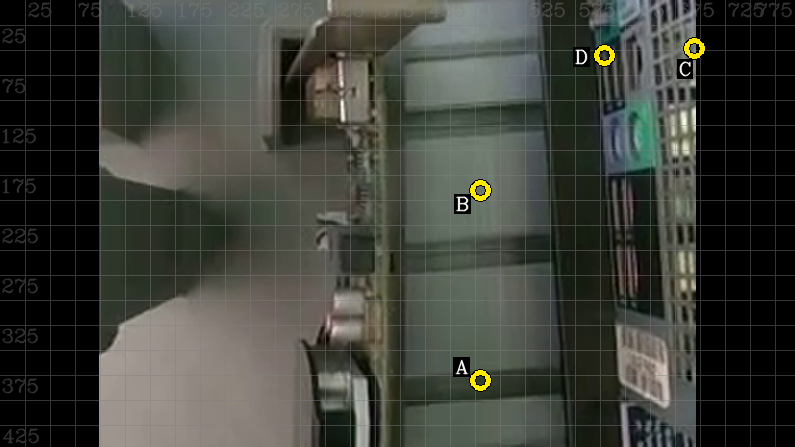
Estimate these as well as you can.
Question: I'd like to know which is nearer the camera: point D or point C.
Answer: point C

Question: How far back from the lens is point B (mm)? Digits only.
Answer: 267

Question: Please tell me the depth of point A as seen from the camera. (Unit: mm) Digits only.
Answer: 268

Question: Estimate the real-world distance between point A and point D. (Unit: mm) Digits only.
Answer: 101

